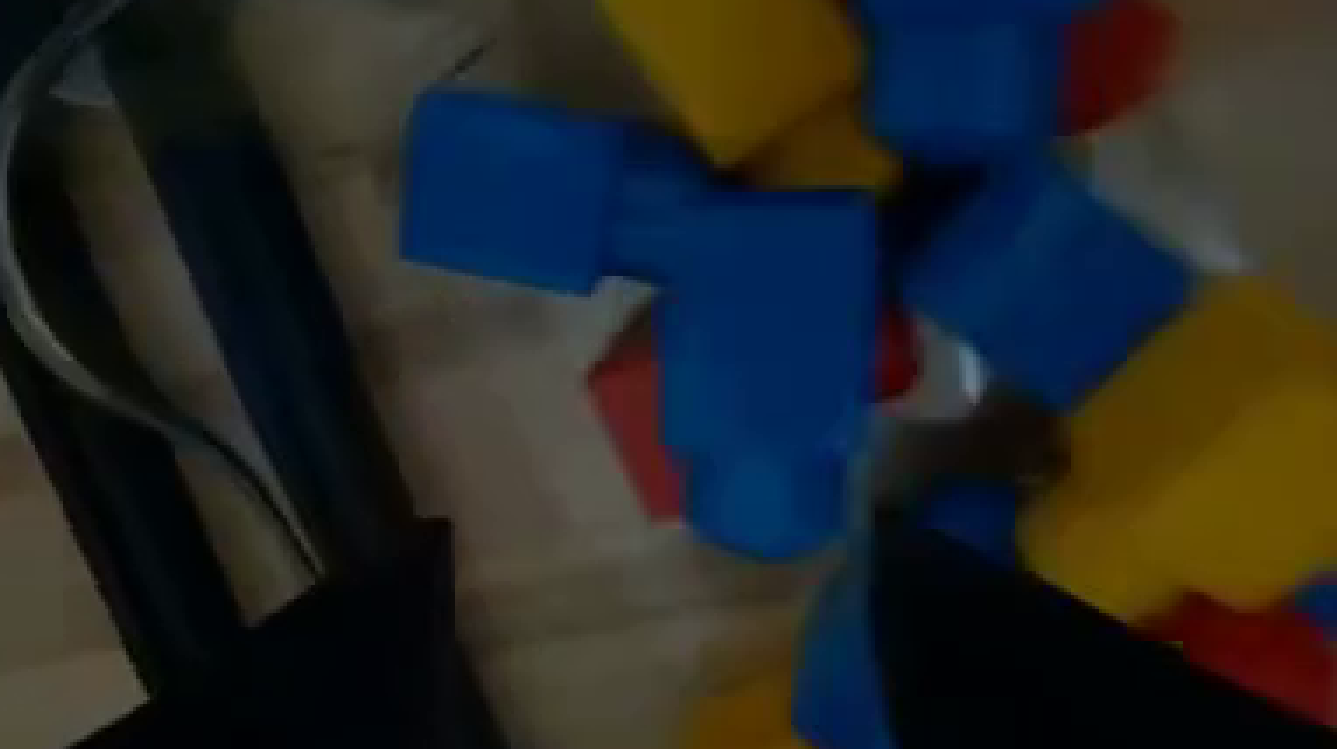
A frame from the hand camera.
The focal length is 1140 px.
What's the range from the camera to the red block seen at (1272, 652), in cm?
17.8
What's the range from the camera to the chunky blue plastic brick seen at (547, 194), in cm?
18.7
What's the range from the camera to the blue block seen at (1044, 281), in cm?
18.4
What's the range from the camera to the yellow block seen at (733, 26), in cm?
18.6
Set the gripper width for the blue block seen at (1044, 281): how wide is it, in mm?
36
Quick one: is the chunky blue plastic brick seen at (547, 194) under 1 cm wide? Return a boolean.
false
